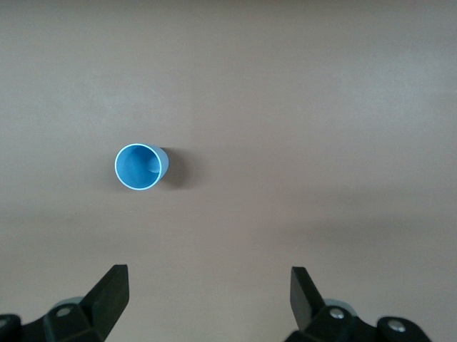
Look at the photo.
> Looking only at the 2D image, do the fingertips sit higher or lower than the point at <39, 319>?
The fingertips are higher in the 2D image.
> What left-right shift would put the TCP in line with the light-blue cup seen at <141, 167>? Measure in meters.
0.162 meters left or so.
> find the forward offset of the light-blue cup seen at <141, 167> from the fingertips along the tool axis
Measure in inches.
About 15.5 inches along the axis.
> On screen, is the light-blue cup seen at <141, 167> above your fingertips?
Yes.
